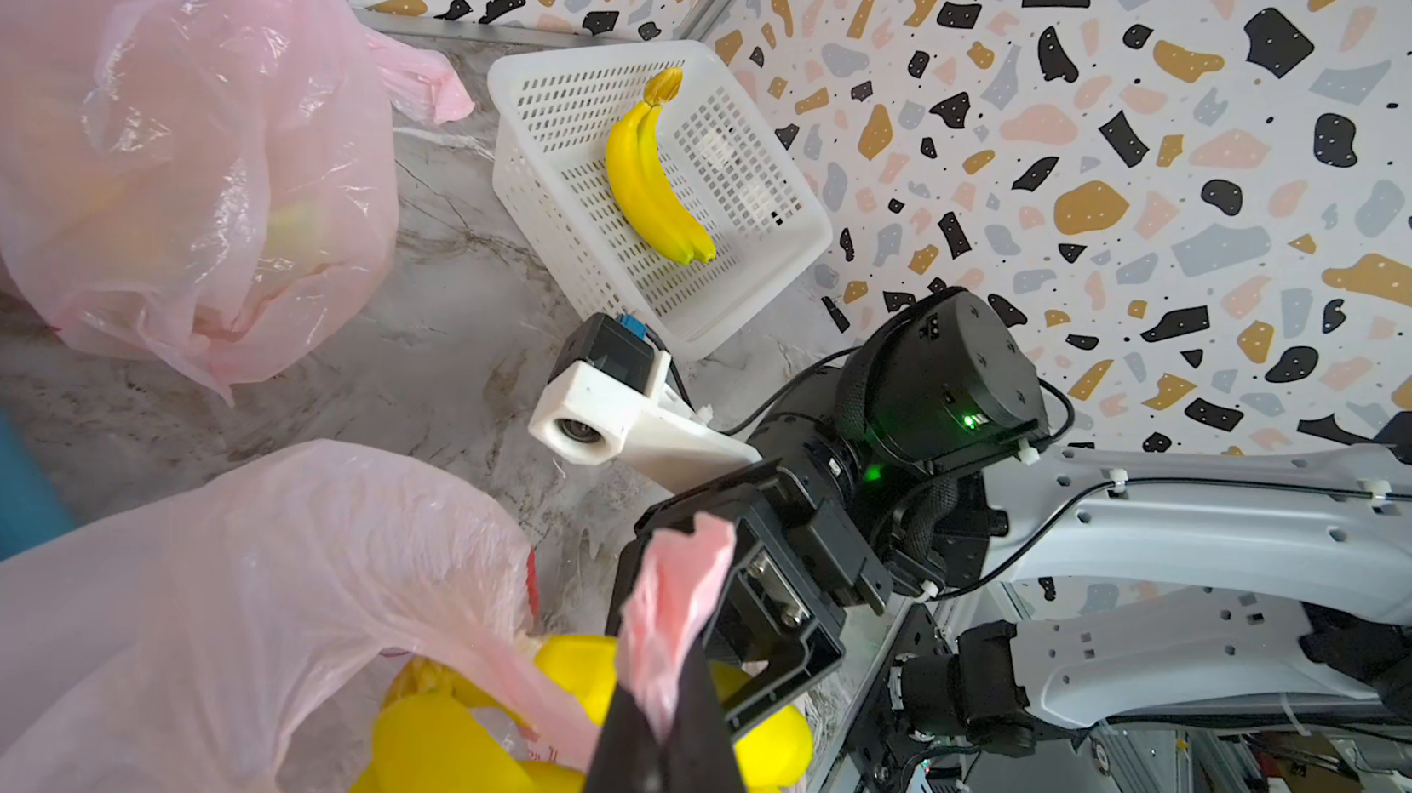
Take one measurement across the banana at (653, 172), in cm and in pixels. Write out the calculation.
Actual size: about 15.4 cm
Edge pixels: (640, 102), (670, 260)
Size in pixels = sqrt((670 - 640)^2 + (260 - 102)^2) = 161 px
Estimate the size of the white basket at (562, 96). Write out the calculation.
Actual size: about 26.5 cm
Edge pixels: (556, 51), (744, 321)
Size in pixels = sqrt((744 - 556)^2 + (321 - 51)^2) = 329 px
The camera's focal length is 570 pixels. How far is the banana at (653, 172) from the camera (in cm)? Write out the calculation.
Distance = focal length * actual size / size in pixels = 570 * 15.4 / 161 = 54.5 cm
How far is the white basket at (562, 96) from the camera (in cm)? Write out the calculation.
Distance = focal length * actual size / size in pixels = 570 * 26.5 / 329 = 45.9 cm
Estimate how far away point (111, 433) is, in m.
0.293
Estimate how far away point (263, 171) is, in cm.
25.6
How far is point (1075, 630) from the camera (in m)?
0.433
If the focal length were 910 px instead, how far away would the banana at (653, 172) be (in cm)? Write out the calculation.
Distance = focal length * actual size / size in pixels = 910 * 15.4 / 161 = 87.0 cm
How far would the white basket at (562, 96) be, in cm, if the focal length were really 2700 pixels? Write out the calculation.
Distance = focal length * actual size / size in pixels = 2700 * 26.5 / 329 = 217.5 cm
